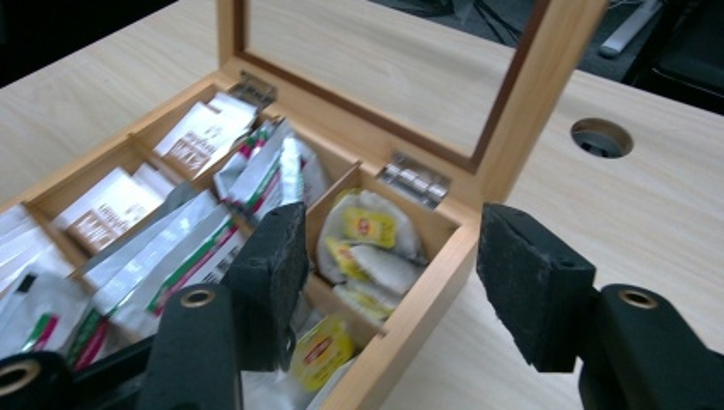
Q1. Tell me the distance from the camera to the point at (567,217). Roughly is fine.
A1. Close to 0.27 meters.

Q2. Find which of the point at (260,381) and the point at (584,130) lies farther from the camera.
A2. I'd go with the point at (584,130).

Q3. Which object has the greater depth, the point at (356,151) or the point at (716,122)?
A3. The more distant is the point at (716,122).

Q4. What's the spatial distance between the point at (356,151) and the point at (567,217)? Roughly is fine.
A4. Straight line: 0.17 meters.

